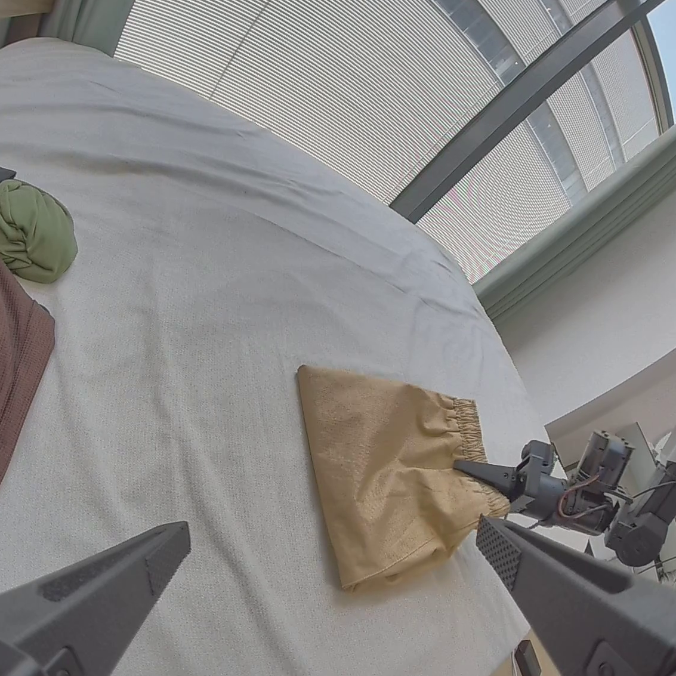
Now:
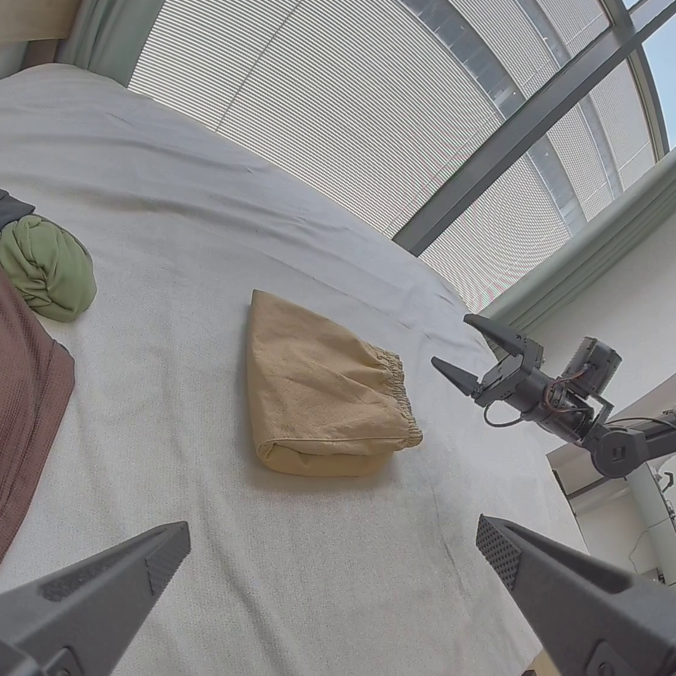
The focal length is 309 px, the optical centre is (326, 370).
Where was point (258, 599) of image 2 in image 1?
[245, 562]
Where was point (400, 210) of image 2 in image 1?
[396, 177]
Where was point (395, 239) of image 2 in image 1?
[392, 205]
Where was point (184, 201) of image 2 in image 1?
[169, 163]
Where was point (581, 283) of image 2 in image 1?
[581, 255]
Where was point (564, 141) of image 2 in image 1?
[565, 109]
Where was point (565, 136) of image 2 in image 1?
[566, 104]
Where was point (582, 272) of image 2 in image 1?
[581, 243]
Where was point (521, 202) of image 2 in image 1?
[520, 170]
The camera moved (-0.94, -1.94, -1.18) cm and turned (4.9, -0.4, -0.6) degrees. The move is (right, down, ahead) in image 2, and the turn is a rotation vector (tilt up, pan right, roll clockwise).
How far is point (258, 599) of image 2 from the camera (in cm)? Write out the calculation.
In image 1: (245, 562)
Lens distortion: too large to triangulate
Estimated depth ≈ 22.4 cm
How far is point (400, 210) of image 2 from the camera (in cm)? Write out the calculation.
In image 1: (396, 177)
Lens distortion: too large to triangulate
Estimated depth ≈ 135.2 cm
